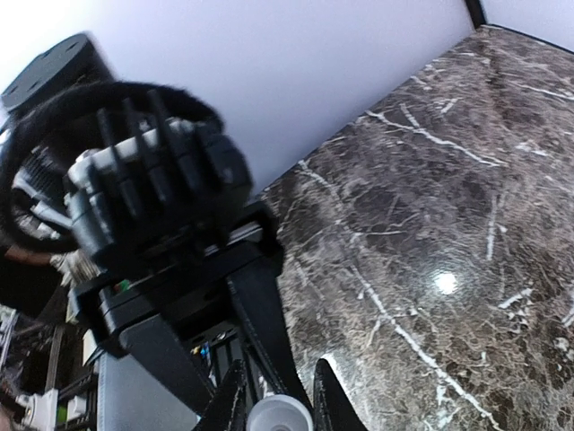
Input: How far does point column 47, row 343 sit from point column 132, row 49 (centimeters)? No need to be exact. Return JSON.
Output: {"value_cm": 342}
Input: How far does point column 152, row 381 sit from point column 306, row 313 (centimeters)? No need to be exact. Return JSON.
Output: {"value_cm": 34}
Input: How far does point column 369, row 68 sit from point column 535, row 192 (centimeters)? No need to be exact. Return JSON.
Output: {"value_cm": 38}
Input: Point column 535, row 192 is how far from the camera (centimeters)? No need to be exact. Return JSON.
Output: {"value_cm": 27}
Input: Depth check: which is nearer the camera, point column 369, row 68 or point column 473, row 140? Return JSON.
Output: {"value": "point column 473, row 140"}
